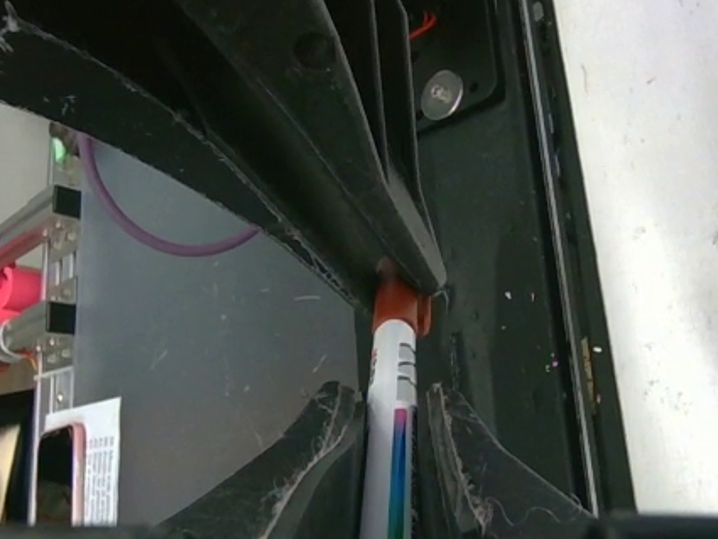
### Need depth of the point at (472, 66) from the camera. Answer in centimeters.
42.0

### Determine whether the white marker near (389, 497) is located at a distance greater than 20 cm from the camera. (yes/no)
No.

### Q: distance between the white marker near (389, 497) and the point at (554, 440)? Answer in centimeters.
25.5

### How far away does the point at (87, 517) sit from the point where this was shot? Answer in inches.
25.4

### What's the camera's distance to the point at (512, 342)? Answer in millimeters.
372

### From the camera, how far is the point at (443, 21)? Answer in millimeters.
441

